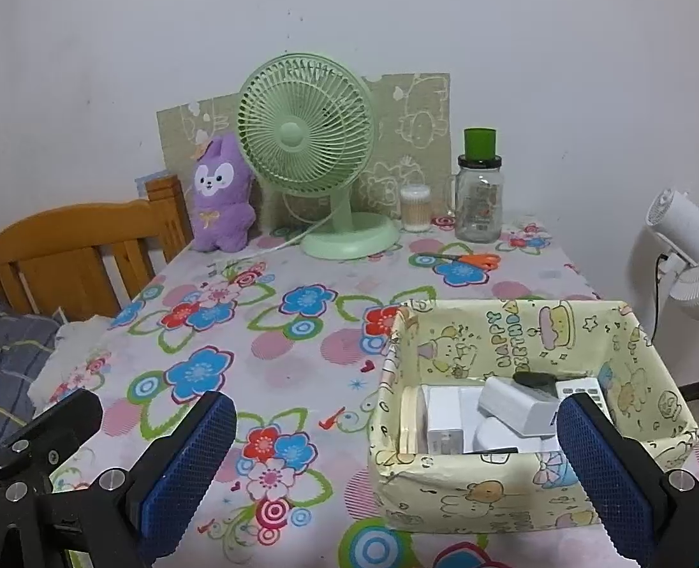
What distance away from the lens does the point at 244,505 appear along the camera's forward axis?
0.870 ft

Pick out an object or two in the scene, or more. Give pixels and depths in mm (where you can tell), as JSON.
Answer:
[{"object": "white remote", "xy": [591, 386]}, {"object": "yellow birthday-print box", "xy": [526, 492], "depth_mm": 168}]

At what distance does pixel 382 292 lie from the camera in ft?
1.719

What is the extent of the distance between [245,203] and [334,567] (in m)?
0.625

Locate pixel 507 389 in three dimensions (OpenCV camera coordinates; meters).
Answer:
(0.118, 0.080, 0.271)

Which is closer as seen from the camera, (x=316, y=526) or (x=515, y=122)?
(x=316, y=526)

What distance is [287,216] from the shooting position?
2.594 feet

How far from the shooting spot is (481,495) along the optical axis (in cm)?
17.7

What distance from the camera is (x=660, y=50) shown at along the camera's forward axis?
50.9 cm

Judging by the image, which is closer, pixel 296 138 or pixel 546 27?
pixel 296 138

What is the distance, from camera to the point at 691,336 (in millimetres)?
842

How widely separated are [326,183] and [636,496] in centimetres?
54.2

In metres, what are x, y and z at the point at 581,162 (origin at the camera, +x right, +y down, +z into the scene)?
(0.460, -0.247, 0.664)

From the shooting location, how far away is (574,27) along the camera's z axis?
1.754 ft

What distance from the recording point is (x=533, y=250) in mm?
577

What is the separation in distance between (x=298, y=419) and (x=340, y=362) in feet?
0.280

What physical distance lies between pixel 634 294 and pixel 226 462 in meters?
0.948

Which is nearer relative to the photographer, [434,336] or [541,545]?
[541,545]
